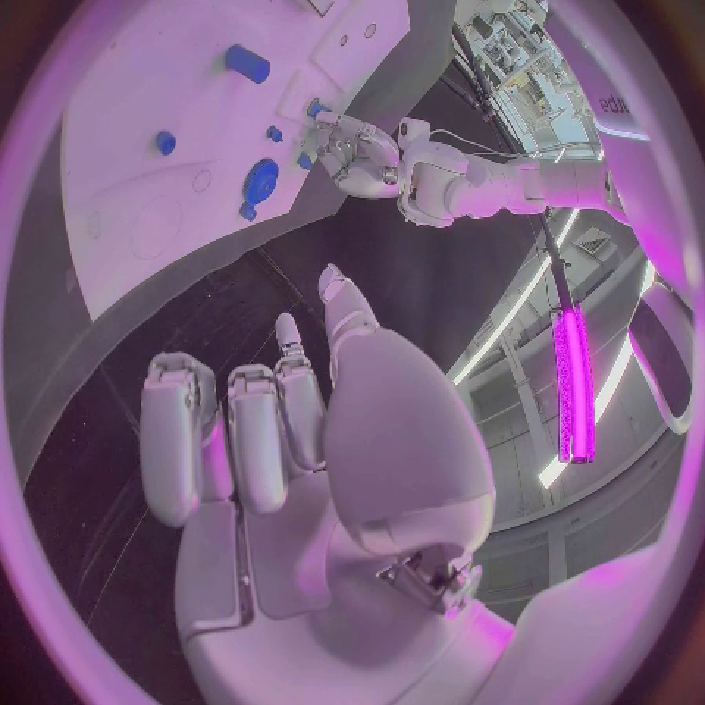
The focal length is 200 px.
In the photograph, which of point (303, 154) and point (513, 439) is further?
point (513, 439)

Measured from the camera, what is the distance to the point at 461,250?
1.000m

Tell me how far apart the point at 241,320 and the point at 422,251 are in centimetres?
94.9

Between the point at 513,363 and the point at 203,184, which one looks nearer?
the point at 203,184

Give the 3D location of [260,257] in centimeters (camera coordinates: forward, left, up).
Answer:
(82.4, 39.0, 34.7)

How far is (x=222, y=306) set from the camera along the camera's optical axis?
692 mm

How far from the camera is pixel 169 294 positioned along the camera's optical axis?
212 millimetres

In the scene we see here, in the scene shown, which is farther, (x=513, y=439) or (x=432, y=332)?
(x=513, y=439)

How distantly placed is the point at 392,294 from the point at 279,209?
0.799 m

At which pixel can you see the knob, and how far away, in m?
(248, 212), 0.248 m

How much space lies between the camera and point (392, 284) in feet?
3.396

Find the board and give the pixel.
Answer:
(146, 221)

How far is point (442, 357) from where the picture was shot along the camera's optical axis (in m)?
1.189

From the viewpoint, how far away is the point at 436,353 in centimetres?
117.7

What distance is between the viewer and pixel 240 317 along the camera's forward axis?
0.745m

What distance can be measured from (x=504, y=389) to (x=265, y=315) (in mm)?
3012

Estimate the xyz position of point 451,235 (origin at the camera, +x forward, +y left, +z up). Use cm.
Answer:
(96.9, -61.0, 53.5)

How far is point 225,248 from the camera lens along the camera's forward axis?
0.281 metres

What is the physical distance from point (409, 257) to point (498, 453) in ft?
8.297
